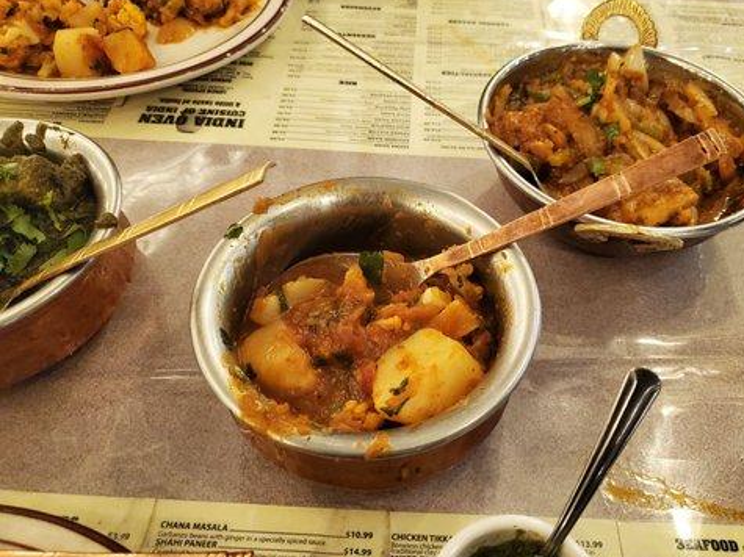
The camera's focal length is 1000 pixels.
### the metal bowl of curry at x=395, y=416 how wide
About 13.1 cm across.

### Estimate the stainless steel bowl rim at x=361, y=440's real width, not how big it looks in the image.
I'd say 12.3 cm.

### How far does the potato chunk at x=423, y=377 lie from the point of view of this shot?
35.7 cm, roughly.

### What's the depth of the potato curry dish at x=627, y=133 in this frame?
Somewhere near 46.6 cm.

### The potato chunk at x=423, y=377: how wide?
I'd estimate 3.8 cm.

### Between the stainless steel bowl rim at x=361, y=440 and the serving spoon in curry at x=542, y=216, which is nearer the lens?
the stainless steel bowl rim

